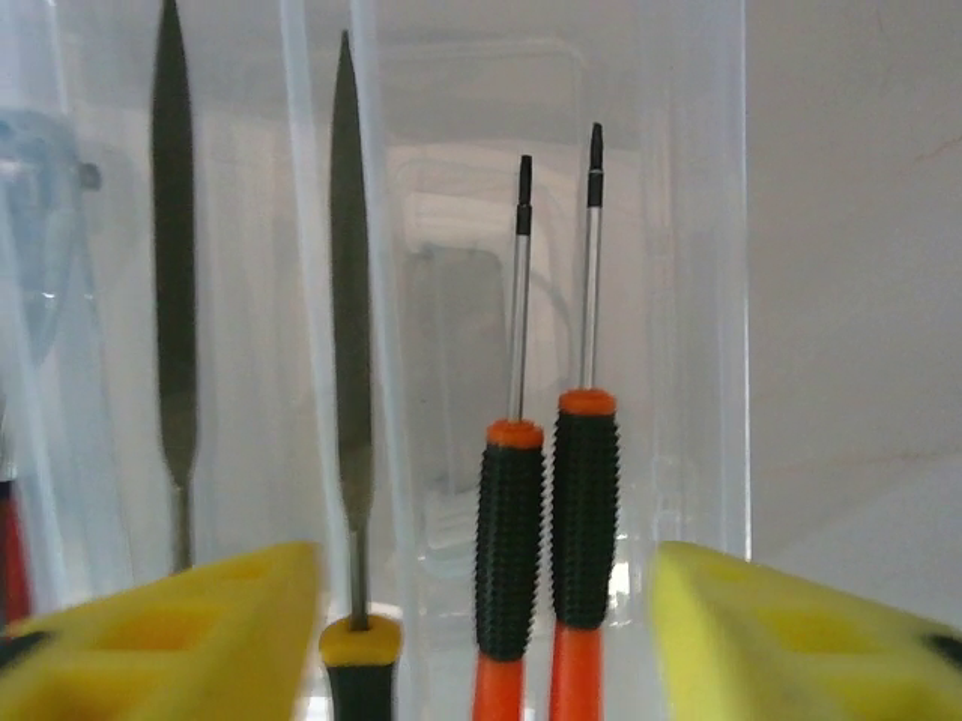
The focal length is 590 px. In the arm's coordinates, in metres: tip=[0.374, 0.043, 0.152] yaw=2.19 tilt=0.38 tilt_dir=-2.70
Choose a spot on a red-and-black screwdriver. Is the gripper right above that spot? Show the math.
Red-and-black screwdriver: pixel (513, 466)
Spot straight below the gripper: (478, 526)
Gap right in the image ≈ 0.007 m
Gap up in the image ≈ 0.011 m
Image right, in the arm's axes = (cos(yaw), sin(yaw)) = (cos(2.19), sin(2.19)) = (-0.580, 0.814)
Image up, in the arm's axes = (-sin(yaw), cos(yaw)) = (-0.814, -0.580)
Move = gap right × image right + gap up × image up = 0.007 × (-0.580, 0.814) + 0.011 × (-0.814, -0.580) = (-0.013, -0.001) m
Goal = tip + move = (0.374, 0.043) + (-0.013, -0.001) = (0.361, 0.042) m
Distance to move = √((-0.013)² + (-0.001)²) = 0.013 m
Lined up (within 0.02 m)? 0.013 < 0.02, so yes
